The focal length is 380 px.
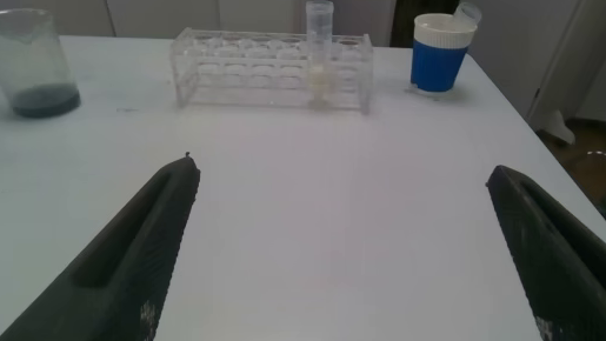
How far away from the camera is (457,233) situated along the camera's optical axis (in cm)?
32.1

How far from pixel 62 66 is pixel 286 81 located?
0.864ft

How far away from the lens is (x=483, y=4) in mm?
1436

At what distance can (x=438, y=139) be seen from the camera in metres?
0.437

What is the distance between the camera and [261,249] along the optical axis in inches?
12.07

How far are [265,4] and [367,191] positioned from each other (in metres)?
0.963

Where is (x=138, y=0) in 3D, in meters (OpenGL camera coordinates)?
(-0.567, 0.585, -1.354)

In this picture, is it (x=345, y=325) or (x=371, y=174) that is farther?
(x=371, y=174)

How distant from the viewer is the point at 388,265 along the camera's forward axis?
0.295m

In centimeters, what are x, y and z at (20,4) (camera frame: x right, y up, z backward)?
(-90.6, 53.3, -126.5)

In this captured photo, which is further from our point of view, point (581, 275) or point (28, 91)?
point (28, 91)

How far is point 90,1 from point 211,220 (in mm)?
1359

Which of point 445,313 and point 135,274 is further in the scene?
point 445,313

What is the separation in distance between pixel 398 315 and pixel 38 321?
0.237 metres

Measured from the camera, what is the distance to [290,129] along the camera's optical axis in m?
0.448

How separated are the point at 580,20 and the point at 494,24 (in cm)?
28.8

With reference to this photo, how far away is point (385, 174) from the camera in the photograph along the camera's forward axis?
0.386 meters

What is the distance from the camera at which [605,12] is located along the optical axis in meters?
1.445

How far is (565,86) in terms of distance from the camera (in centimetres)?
161.4

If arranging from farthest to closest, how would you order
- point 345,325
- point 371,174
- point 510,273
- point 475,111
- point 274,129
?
point 475,111 > point 274,129 > point 371,174 > point 510,273 > point 345,325

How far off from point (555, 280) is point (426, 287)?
207mm

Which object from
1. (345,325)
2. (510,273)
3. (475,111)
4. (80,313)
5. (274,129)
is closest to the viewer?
(80,313)

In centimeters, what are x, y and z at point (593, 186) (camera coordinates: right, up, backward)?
(112.4, -6.1, -143.6)
